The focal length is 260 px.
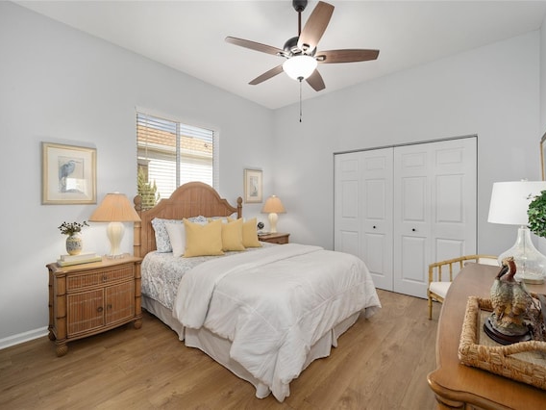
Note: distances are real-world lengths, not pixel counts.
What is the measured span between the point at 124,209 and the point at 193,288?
45.2 inches

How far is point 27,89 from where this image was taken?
8.22ft

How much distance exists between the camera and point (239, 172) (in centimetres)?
448

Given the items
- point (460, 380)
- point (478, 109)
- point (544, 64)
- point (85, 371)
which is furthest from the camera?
point (478, 109)

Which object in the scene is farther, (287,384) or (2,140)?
(2,140)

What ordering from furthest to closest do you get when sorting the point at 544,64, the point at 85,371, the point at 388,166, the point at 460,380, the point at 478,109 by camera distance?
the point at 388,166, the point at 478,109, the point at 544,64, the point at 85,371, the point at 460,380

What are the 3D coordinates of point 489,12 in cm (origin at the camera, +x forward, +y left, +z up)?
(243, -205, 181)

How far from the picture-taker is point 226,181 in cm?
427

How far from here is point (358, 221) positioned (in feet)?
13.2

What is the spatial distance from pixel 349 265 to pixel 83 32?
11.9ft

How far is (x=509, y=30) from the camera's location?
105 inches

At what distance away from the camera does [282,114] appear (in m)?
4.95

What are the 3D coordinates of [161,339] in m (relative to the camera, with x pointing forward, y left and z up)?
(2.50, 1.04, -1.25)

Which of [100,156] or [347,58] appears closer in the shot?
[347,58]

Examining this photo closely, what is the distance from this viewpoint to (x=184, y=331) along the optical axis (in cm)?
244

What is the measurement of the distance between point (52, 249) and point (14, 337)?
792 millimetres

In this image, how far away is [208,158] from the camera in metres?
4.12

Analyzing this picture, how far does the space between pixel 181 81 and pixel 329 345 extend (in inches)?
144

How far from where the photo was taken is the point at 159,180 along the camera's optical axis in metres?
3.55

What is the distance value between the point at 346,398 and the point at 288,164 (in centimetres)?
374

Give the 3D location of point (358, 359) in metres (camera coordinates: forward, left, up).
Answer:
(2.14, -0.70, -1.26)

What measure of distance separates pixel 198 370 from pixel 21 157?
244 centimetres
